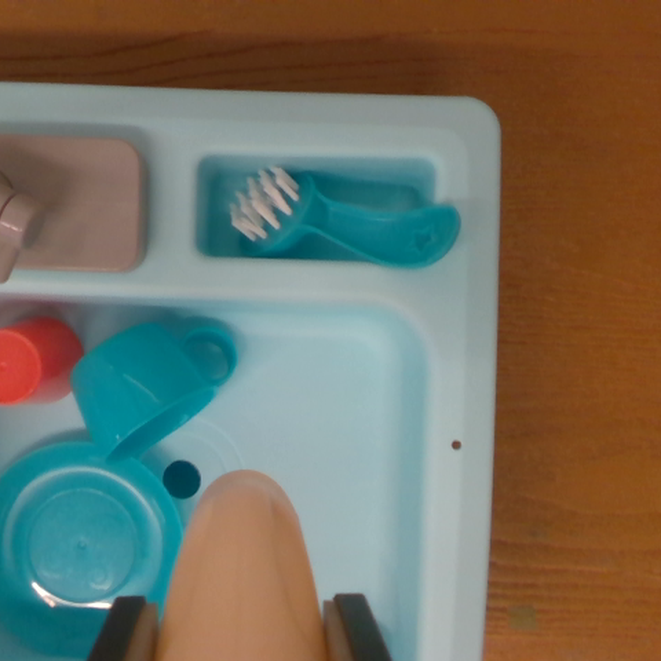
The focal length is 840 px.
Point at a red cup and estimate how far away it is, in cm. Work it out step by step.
Position in the image: (19, 364)
Edges: (22, 322), (26, 403)
Apparent span = sqrt((26 - 22)^2 + (403 - 322)^2) = 81 px
Actual span: about 3.4 cm
Depth = focal length * actual span / apparent span = 840 * 3.4 / 81 = 35.3 cm
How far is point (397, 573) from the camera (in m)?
0.371
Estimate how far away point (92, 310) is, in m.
0.389
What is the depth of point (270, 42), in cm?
42.0
